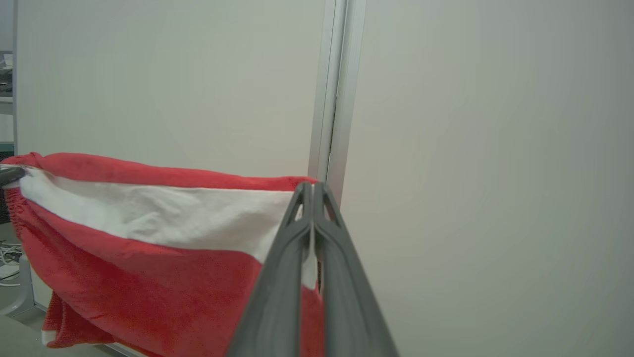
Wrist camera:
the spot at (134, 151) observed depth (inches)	22.5
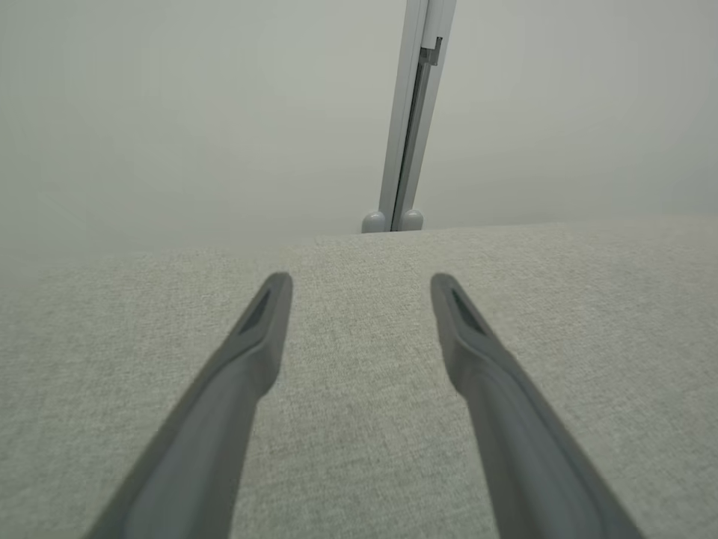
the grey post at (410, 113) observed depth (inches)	21.7
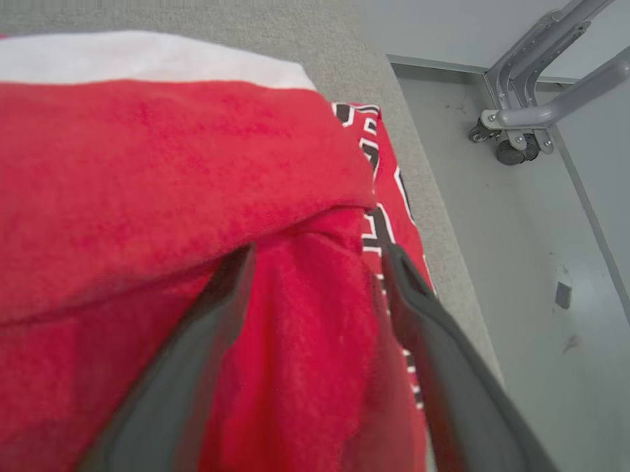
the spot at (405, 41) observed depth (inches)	23.6
